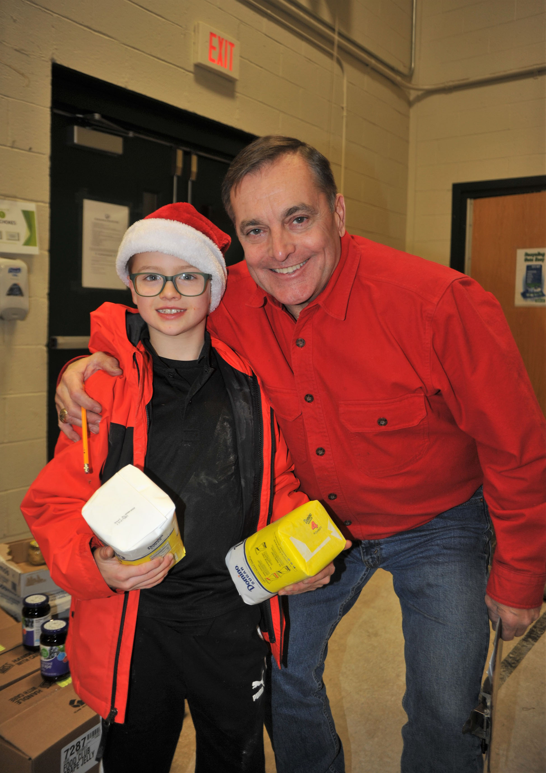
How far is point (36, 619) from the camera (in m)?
1.746
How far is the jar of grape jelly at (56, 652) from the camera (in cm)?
162.1
